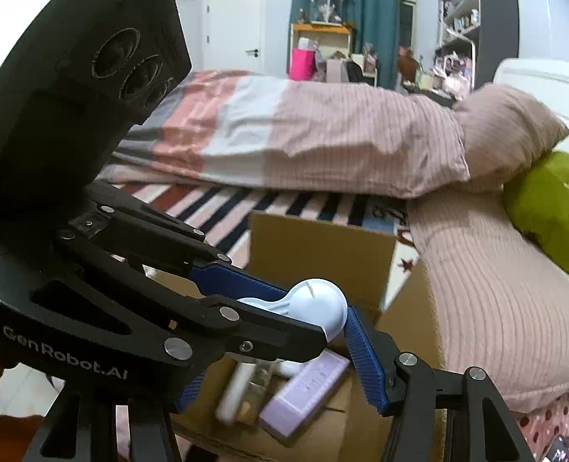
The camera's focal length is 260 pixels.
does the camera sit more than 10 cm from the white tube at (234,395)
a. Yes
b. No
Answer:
a
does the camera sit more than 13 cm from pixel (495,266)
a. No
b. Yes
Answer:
b
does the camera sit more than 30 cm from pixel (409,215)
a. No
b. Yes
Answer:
b
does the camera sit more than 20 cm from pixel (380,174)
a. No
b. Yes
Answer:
b
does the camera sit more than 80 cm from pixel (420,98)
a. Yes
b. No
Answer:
b
